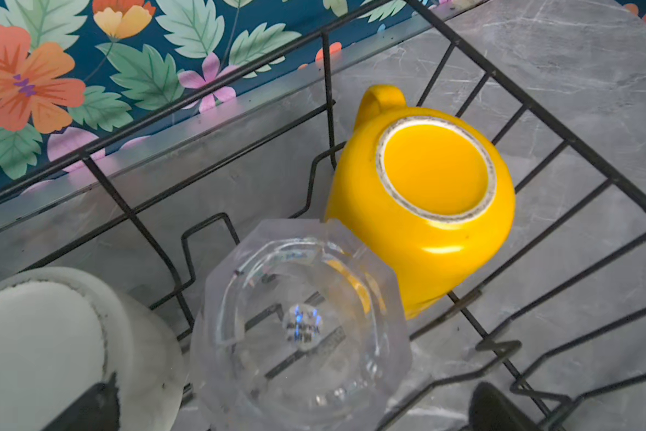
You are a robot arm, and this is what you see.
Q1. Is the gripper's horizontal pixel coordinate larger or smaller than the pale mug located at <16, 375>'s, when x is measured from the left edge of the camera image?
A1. larger

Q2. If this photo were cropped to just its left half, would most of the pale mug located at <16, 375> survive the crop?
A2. yes

